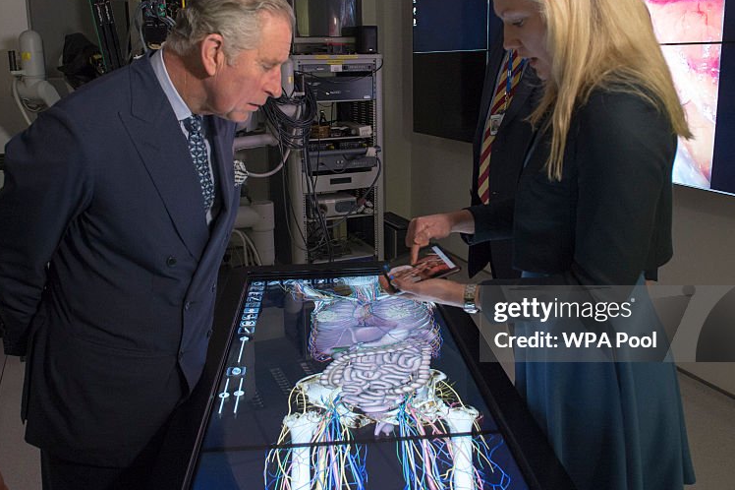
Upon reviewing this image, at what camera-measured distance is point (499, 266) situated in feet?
6.62

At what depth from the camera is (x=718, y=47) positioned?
100 inches

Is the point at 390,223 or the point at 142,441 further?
the point at 390,223

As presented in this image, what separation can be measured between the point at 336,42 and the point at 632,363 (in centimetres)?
333

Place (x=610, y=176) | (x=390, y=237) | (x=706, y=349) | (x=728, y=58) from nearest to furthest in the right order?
(x=610, y=176) → (x=728, y=58) → (x=706, y=349) → (x=390, y=237)

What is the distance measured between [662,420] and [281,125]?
3083mm

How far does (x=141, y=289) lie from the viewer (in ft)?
4.35

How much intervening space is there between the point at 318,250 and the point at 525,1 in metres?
3.44

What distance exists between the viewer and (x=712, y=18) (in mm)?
2547

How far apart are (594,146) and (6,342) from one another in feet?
4.19

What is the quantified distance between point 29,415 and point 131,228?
0.47 m

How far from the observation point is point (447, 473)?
1065 millimetres

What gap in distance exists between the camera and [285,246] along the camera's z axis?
15.4ft

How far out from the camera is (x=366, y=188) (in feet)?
14.7

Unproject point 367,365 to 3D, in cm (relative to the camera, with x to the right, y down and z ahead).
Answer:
(0, 25, 140)

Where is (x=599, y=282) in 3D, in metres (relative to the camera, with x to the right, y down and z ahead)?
(0.39, 0.06, 1.13)

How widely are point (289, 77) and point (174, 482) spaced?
3.11 metres

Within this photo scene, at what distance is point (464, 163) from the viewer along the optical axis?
4.85 metres

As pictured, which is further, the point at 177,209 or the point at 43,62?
the point at 43,62

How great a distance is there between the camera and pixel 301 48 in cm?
417

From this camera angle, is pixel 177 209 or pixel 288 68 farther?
pixel 288 68

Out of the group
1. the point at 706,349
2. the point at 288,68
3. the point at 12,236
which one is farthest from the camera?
the point at 288,68

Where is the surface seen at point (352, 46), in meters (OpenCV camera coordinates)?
(-0.10, -1.27, 4.23)
